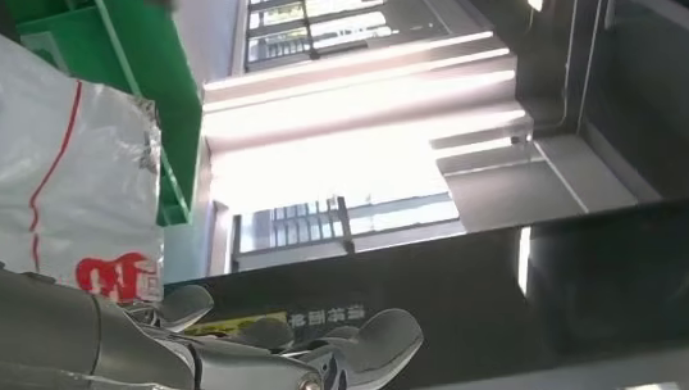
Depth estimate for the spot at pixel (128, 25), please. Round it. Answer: ~78 cm
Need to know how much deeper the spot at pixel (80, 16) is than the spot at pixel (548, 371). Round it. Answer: ~11 cm
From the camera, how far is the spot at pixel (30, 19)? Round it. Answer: ~53 cm
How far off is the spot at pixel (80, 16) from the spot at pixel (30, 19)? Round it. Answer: ~5 cm
